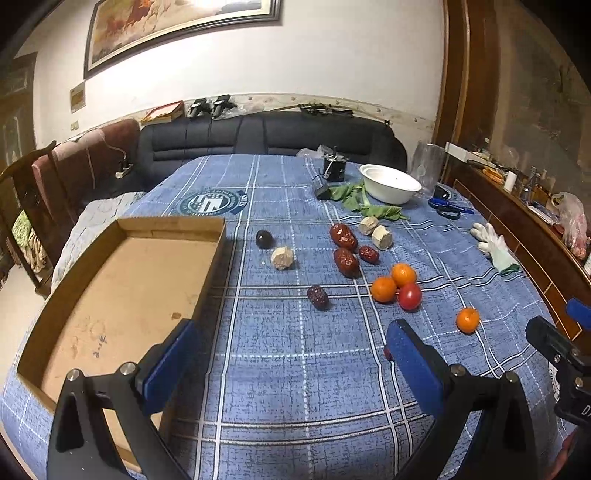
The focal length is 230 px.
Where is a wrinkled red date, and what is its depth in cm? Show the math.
Location: (341, 234)
Endpoints: (334, 225), (353, 250)
Span in pixels = √((353 − 334)² + (250 − 225)²) = 31 px
Real span ≈ 4.5 cm
Distance from the camera = focal length × real span / span in pixels = 230 × 4.5 / 31 = 33.4 cm
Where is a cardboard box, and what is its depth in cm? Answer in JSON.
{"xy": [144, 276], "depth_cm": 24.5}
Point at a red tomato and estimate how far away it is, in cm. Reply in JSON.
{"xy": [409, 295], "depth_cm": 22.7}
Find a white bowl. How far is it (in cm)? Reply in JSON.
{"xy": [386, 190], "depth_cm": 41.7}
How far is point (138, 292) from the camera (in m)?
0.223
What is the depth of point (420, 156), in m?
0.480
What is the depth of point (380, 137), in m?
1.172
